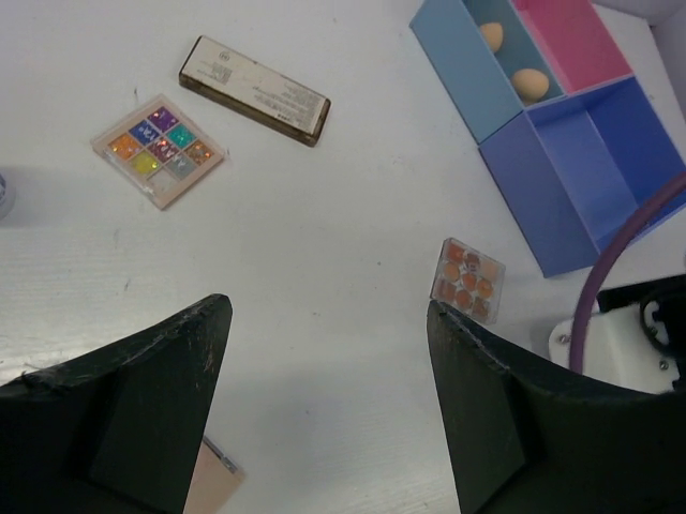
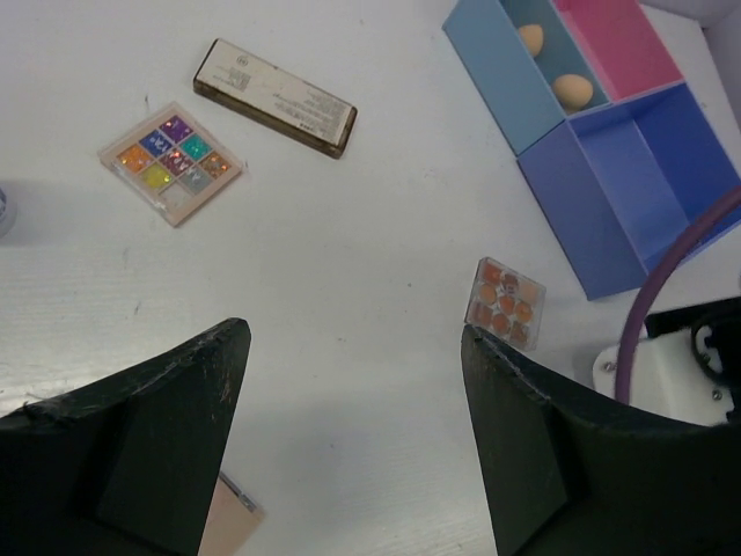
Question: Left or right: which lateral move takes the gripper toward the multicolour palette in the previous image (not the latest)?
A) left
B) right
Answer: A)

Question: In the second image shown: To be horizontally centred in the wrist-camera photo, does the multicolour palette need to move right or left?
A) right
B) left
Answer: A)

